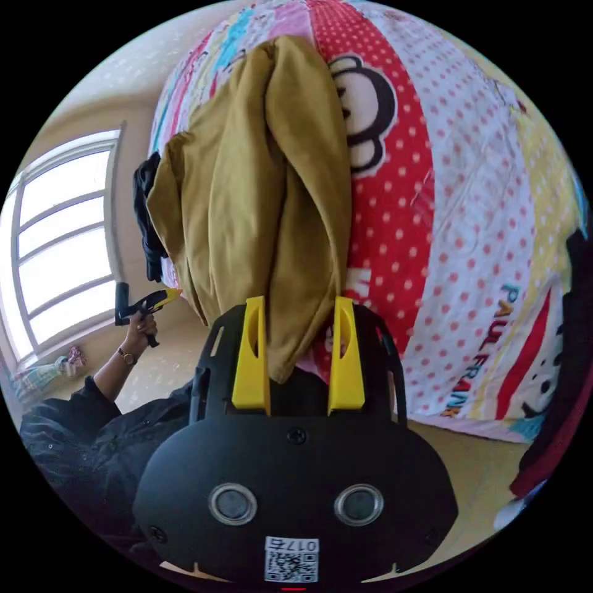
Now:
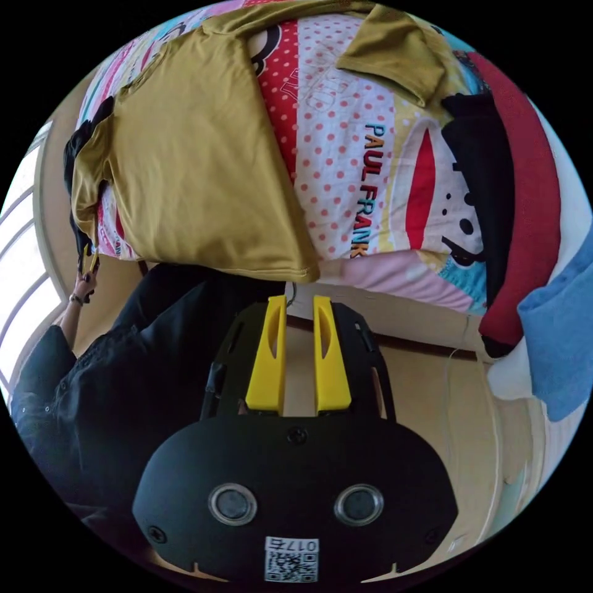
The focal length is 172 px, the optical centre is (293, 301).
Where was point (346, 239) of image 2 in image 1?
[442, 401]
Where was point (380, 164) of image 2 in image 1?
[500, 333]
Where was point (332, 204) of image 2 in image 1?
[441, 370]
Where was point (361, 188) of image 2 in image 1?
[475, 357]
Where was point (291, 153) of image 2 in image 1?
[414, 305]
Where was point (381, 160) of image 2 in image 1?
[502, 329]
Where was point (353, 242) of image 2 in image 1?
[447, 405]
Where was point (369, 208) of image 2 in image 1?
[473, 372]
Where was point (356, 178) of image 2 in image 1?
[473, 347]
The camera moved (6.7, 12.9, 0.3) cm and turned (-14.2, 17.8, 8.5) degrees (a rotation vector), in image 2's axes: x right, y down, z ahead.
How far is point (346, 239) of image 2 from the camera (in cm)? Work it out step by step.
Match in image 1: (442, 401)
Lens distortion: too large to triangulate
Depth ≈ 20.4 cm
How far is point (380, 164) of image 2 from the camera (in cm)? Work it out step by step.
Match in image 1: (500, 333)
Lens distortion: too large to triangulate
Depth ≈ 14.5 cm
